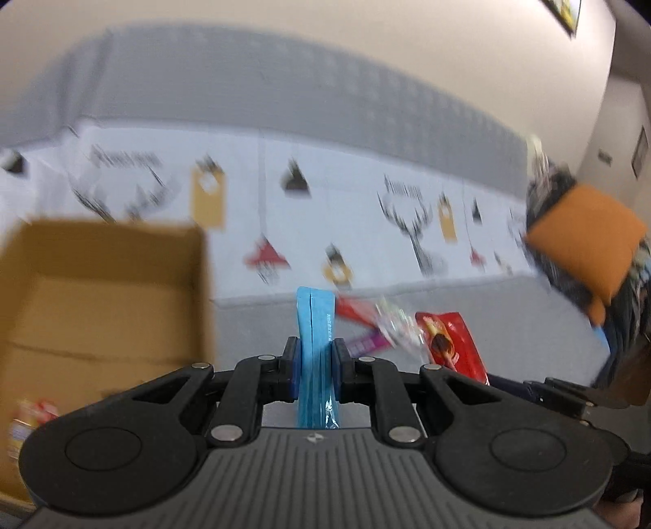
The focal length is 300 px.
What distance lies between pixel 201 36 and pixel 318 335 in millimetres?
642

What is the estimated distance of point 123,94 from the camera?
0.393 meters

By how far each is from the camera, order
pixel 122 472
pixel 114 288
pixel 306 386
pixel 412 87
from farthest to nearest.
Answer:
1. pixel 412 87
2. pixel 114 288
3. pixel 306 386
4. pixel 122 472

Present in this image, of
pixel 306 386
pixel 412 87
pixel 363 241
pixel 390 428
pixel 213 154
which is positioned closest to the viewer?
pixel 390 428

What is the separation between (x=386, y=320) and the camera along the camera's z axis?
50.4 cm

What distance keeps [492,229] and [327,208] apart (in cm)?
61.7

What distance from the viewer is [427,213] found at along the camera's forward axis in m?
0.730

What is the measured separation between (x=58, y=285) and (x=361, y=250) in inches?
21.14

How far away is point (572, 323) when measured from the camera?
688mm

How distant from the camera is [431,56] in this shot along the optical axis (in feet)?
2.350

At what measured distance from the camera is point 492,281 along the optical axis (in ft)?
2.476

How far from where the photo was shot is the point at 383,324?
49.1 centimetres

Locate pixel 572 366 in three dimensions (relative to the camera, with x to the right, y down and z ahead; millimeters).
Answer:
(622, 234, 524)

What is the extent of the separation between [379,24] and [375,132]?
14.43 inches

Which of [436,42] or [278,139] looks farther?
[436,42]

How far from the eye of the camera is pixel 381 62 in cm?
62.8

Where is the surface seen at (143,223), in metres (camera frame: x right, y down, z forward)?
(-0.219, -0.060, 0.329)

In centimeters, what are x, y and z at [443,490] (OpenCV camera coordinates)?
(2.2, 4.0, 4.1)

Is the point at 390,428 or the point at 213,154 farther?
the point at 213,154

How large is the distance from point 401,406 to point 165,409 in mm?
60

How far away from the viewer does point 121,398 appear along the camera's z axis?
0.064 meters

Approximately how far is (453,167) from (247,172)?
1.957 feet
